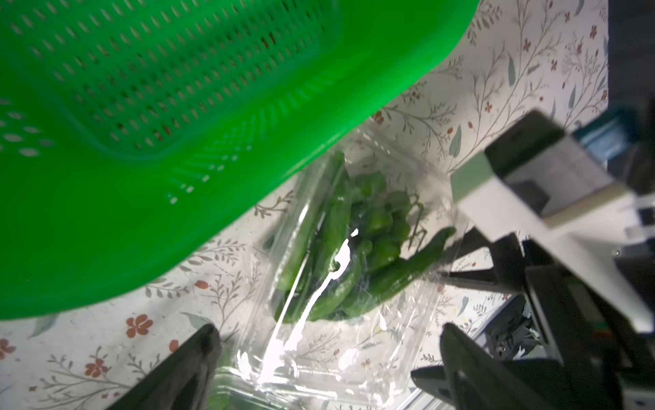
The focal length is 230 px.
Q: Tell me the sideways offset of the small green pepper near <387, 284> relative to the end effector. Reply in plain English.
A: 5.1 cm right, approximately.
Q: Tell me the sideways offset of the green basket near <169, 106> relative to the end effector. Reply in plain English.
A: 10.3 cm left, approximately.
Q: Find the gripper-frame vertical offset from the pointing axis to the green basket near <169, 106>. Reply in plain English.
A: Shift 7.4 cm up to line up.
Q: Going 4 cm along the direction the fingers point: short of the green basket near <169, 106> still?
A: yes
